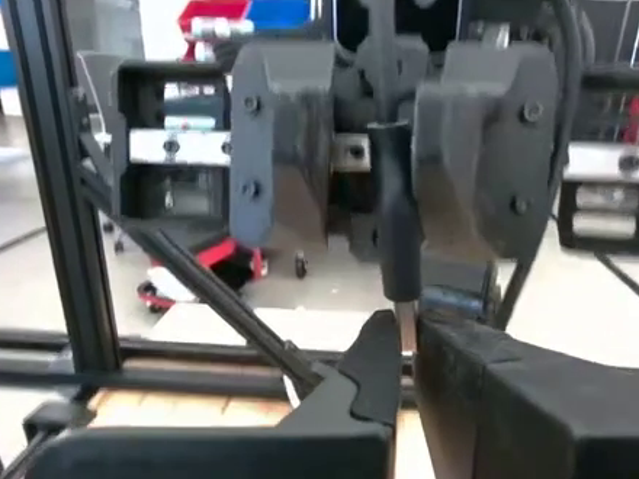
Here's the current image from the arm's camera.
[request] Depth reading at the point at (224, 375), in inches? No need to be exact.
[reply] 19 inches
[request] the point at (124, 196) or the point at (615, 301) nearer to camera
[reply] the point at (124, 196)
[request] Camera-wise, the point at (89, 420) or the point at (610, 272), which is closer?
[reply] the point at (89, 420)
